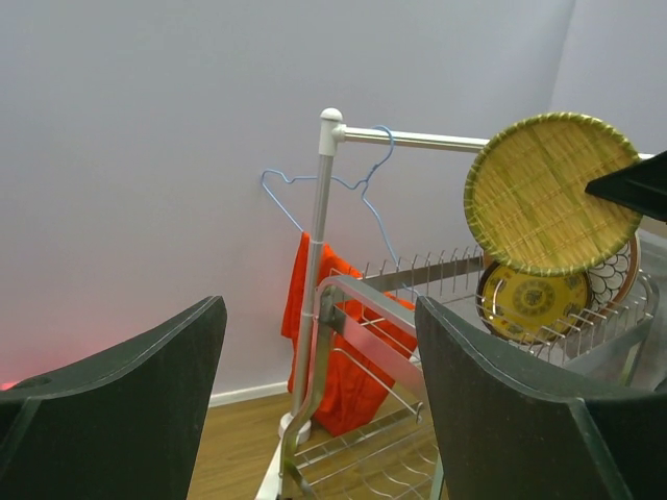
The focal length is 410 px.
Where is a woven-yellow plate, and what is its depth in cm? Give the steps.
Pixel: (532, 216)
Endpoints: (548, 114), (554, 275)
Apparent span = √((554 - 548)² + (275 - 114)²) = 161 px
Real span ≈ 17.3 cm
Depth = focal length × real span / apparent span = 410 × 17.3 / 161 = 44.1 cm
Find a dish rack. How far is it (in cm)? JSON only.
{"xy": [388, 458], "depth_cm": 72.3}
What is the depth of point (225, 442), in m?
0.729
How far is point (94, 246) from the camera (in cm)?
66.8
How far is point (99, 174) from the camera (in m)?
0.637
